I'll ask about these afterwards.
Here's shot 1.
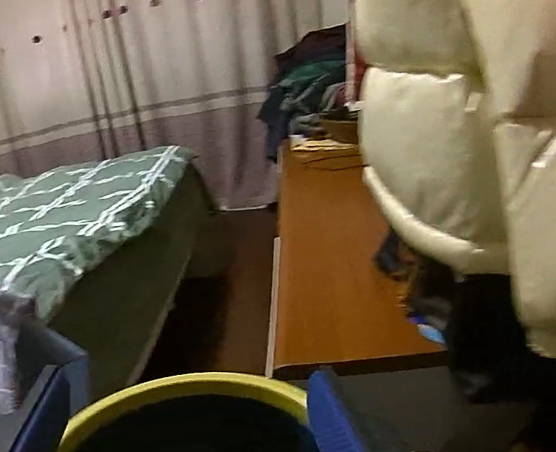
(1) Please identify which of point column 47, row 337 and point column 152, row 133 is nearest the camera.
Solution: point column 47, row 337
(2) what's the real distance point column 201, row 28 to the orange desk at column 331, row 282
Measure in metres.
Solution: 2.39m
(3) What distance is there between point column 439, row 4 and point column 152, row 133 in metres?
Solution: 2.81m
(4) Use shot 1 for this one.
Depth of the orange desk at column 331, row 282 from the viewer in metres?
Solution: 0.77m
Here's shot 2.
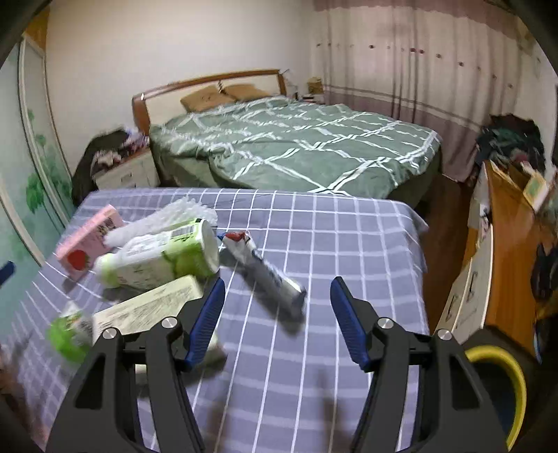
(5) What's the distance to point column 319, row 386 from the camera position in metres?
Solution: 0.13m
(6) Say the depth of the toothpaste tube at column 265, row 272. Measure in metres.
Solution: 0.18m
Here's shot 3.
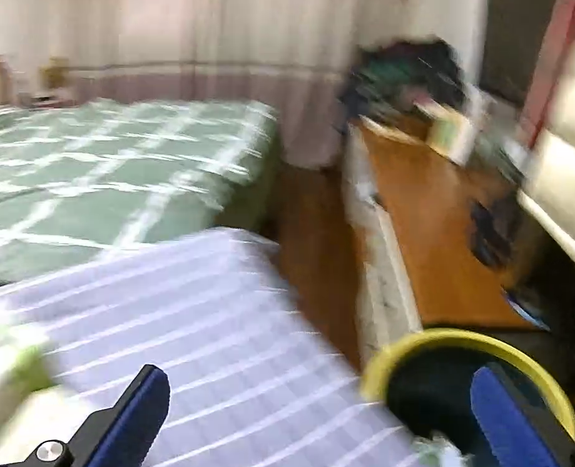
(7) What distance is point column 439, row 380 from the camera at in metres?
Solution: 0.42m
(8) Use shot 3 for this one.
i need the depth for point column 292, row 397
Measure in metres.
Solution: 0.27m
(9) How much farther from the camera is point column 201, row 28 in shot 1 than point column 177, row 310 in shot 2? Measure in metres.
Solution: 2.50m
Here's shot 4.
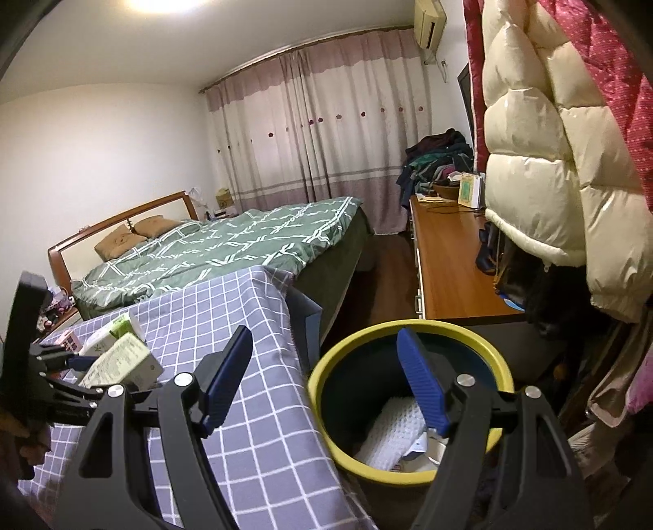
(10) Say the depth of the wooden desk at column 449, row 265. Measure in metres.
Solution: 0.74m
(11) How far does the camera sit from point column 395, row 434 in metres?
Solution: 0.30m
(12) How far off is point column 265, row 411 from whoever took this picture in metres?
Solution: 0.19m
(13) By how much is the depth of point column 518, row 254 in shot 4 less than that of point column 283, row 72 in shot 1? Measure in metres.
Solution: 1.94m
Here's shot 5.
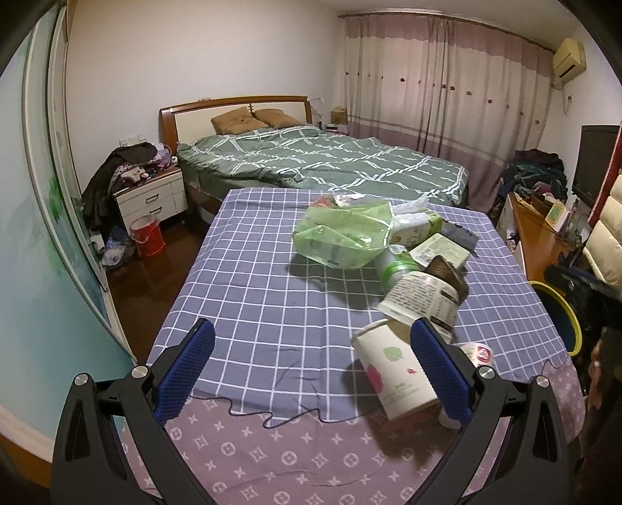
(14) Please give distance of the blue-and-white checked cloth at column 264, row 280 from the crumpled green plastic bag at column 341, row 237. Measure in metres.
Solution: 0.12m
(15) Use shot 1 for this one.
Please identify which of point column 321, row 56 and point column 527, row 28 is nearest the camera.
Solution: point column 527, row 28
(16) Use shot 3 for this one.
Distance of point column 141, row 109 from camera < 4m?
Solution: yes
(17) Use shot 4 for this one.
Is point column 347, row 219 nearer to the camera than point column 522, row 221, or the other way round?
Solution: point column 522, row 221
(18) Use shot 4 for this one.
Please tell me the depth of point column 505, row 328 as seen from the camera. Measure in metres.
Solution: 0.46m
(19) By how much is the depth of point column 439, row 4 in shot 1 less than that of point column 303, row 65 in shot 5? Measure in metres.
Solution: 2.14m
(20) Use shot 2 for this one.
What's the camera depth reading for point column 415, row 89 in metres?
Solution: 1.73m
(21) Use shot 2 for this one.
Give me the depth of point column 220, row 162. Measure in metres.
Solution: 0.92m
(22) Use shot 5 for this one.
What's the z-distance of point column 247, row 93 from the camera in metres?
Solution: 2.10m
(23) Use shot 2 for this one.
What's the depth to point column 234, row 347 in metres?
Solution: 0.16m
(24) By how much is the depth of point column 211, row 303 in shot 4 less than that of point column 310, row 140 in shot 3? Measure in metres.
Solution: 2.50m
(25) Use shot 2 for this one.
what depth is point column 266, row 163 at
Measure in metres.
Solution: 0.83m
